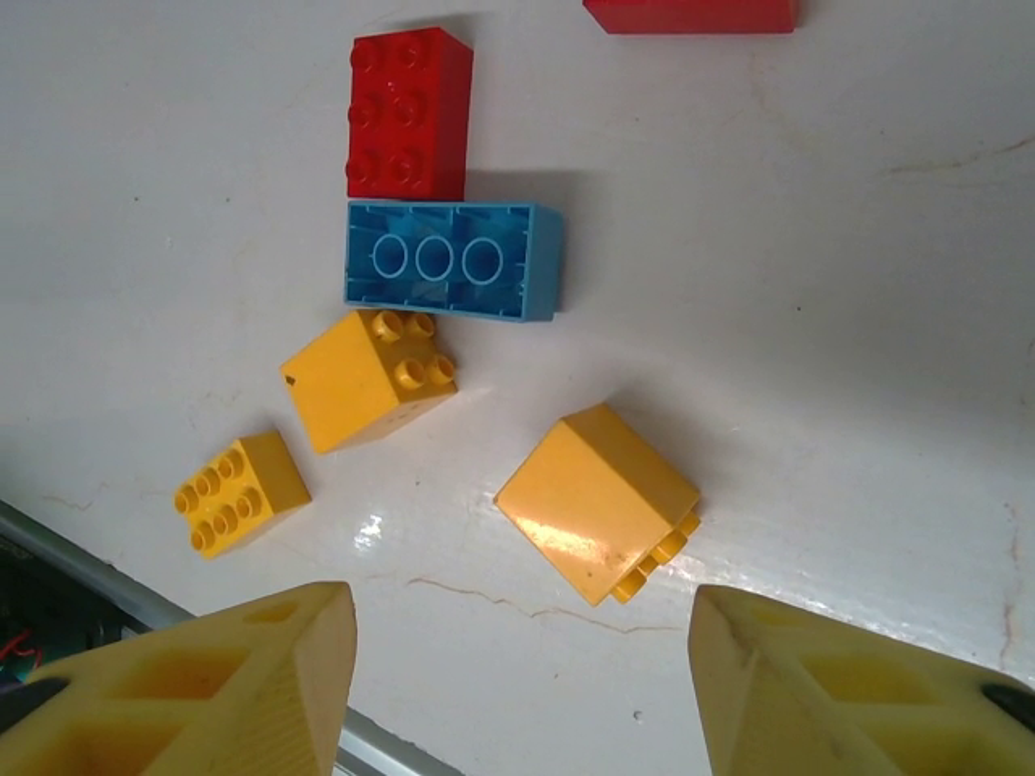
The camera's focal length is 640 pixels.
[request] Am I right that the tilted yellow brick at (599, 501) is wider than 2 centimetres? Answer yes or no.
[reply] yes
[request] Which of these two is further from the camera: the overturned blue brick at (450, 259), the tilted yellow brick at (599, 501)?
[reply] the overturned blue brick
[request] Depth to the red brick at (409, 110), please. A rough figure will do. Say it as you would aloud.
[reply] eighteen centimetres
